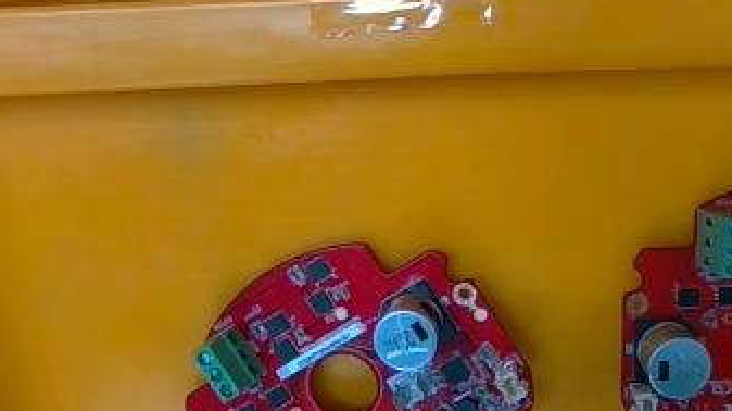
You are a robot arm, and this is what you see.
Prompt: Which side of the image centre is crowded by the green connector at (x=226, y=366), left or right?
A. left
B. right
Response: A

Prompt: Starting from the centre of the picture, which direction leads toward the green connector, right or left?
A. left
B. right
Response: A

